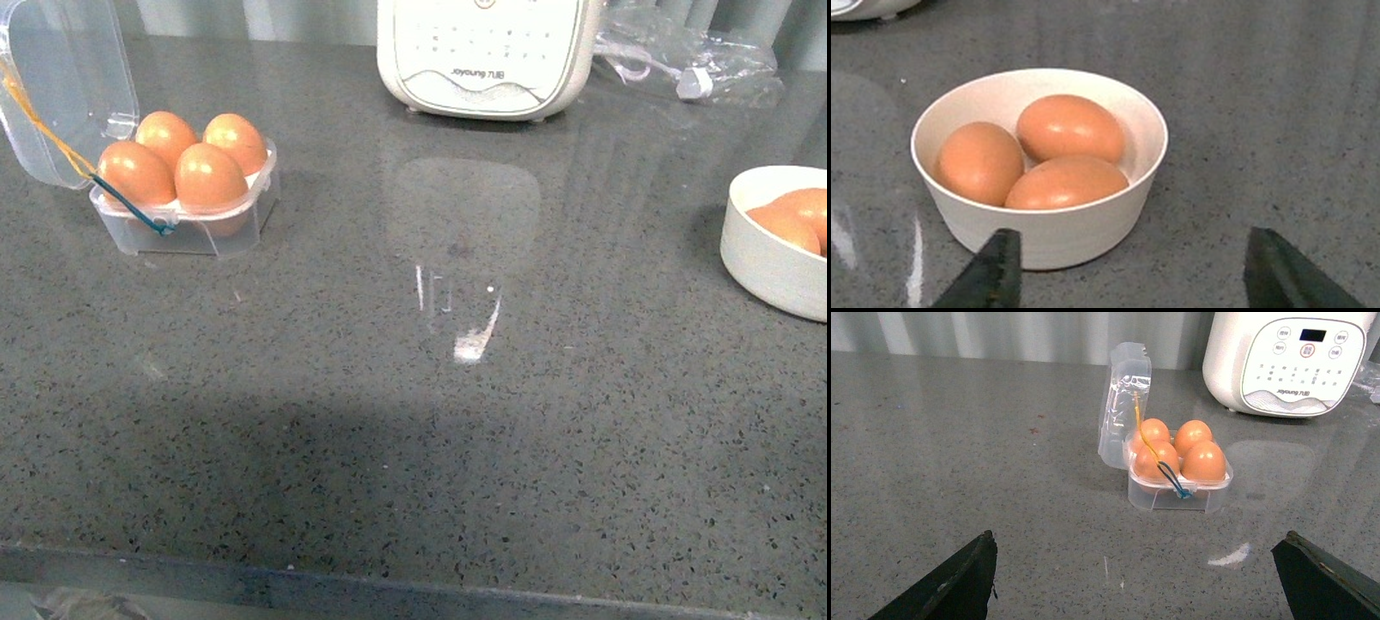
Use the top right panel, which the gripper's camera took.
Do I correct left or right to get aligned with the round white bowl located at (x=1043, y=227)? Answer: left
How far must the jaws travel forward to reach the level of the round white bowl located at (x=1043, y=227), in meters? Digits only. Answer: 0.123
